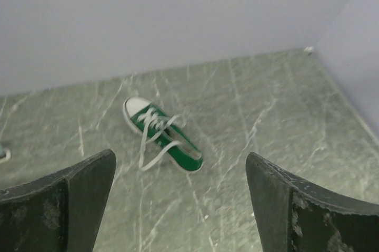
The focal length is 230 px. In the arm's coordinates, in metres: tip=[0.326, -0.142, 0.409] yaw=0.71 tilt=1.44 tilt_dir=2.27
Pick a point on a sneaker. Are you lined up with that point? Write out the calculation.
Sneaker: at (164, 135)
Going straight down, the gripper lands at: (159, 231)
Gap right in the image ≈ -0.006 m (measured parallel to the ground, though from here the point appears right of the landing spot)
Gap up in the image ≈ 0.206 m
Image right, in the arm's axes = (cos(yaw), sin(yaw)) = (cos(0.71), sin(0.71)) = (0.758, 0.652)
Image up, in the arm's axes = (-sin(yaw), cos(yaw)) = (-0.652, 0.758)
Move = gap right × image right + gap up × image up = -0.006 × (0.758, 0.652) + 0.206 × (-0.652, 0.758) = (-0.139, 0.152) m
Goal = tip + move = (0.326, -0.142) + (-0.139, 0.152) = (0.187, 0.010) m
Distance to move = √((-0.139)² + 0.152²) = 0.206 m
Lined up (within 0.02 m)? 0.206 ≥ 0.02, so no
